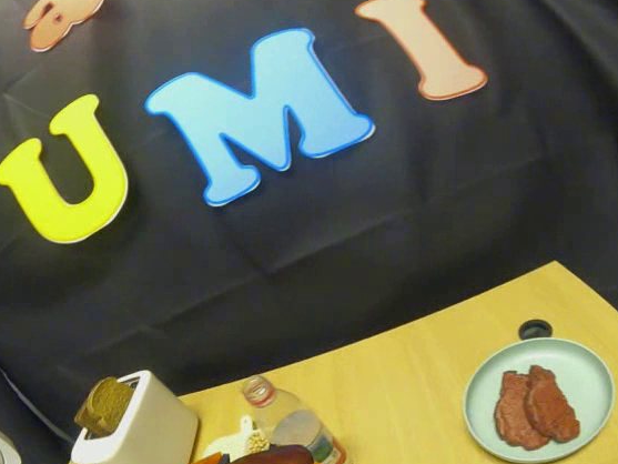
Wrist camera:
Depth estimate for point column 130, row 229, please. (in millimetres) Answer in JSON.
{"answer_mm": 669}

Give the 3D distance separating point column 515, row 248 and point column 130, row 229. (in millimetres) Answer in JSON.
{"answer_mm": 803}

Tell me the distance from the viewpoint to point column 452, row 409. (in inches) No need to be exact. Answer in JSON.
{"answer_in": 16}

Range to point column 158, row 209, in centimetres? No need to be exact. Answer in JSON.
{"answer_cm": 66}

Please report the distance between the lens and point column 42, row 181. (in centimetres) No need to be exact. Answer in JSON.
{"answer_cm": 63}

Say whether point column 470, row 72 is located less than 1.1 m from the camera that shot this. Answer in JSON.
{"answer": true}

